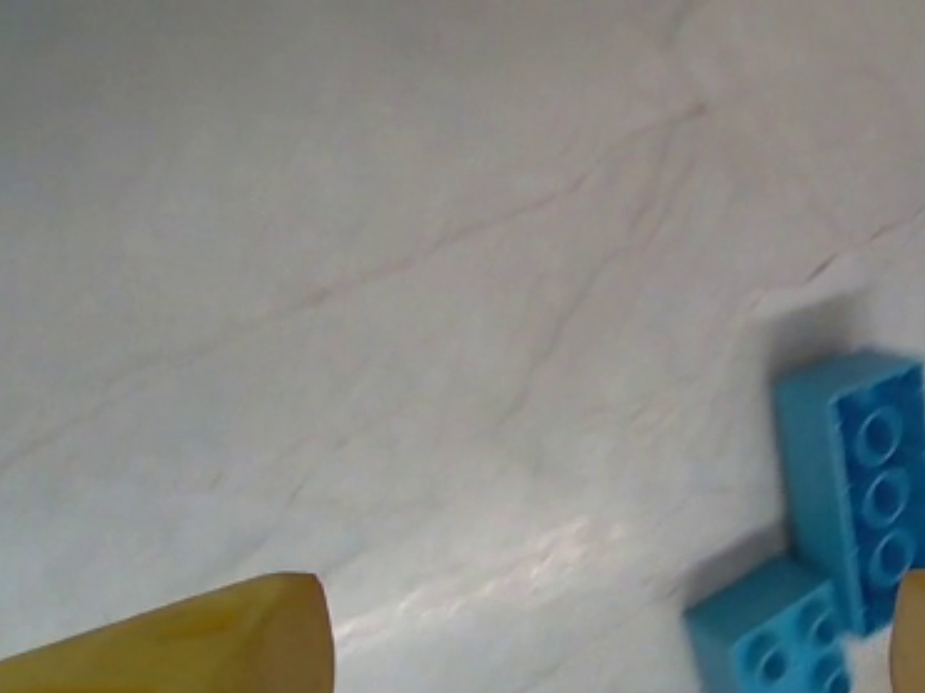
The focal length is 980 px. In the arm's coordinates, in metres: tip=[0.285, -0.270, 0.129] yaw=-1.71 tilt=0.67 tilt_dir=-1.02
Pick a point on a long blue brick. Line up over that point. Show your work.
Long blue brick: pixel (866, 454)
Where the gripper would land: (302, 419)
Gap right in the image ≈ 0.126 m
Gap up in the image ≈ -0.019 m
Image right, in the arm's axes = (cos(yaw), sin(yaw)) = (cos(-1.71), sin(-1.71)) = (-0.139, -0.990)
Image up, in the arm's axes = (-sin(yaw), cos(yaw)) = (0.990, -0.139)
Move = gap right × image right + gap up × image up = 0.126 × (-0.139, -0.990) + (-0.019) × (0.990, -0.139) = (-0.036, -0.122) m
Target = tip + move = (0.285, -0.270) + (-0.036, -0.122) = (0.249, -0.392) m
Length of the move = √((-0.036)² + (-0.122)²) = 0.127 m
Lined up before moving (within 0.02 m)? 0.127 ≥ 0.02, so no
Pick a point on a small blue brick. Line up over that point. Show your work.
Small blue brick: pixel (774, 649)
Where the gripper would land: (302, 419)
Gap right in the image ≈ 0.098 m
Gap up in the image ≈ -0.060 m
Image right, in the arm's axes = (cos(yaw), sin(yaw)) = (cos(-1.71), sin(-1.71)) = (-0.139, -0.990)
Image up, in the arm's axes = (-sin(yaw), cos(yaw)) = (0.990, -0.139)
Move = gap right × image right + gap up × image up = 0.098 × (-0.139, -0.990) + (-0.060) × (0.990, -0.139) = (-0.073, -0.089) m
Target = tip + move = (0.285, -0.270) + (-0.073, -0.089) = (0.212, -0.359) m
Length of the move = √((-0.073)² + (-0.089)²) = 0.115 m
Lined up before moving (within 0.02 m)? 0.115 ≥ 0.02, so no
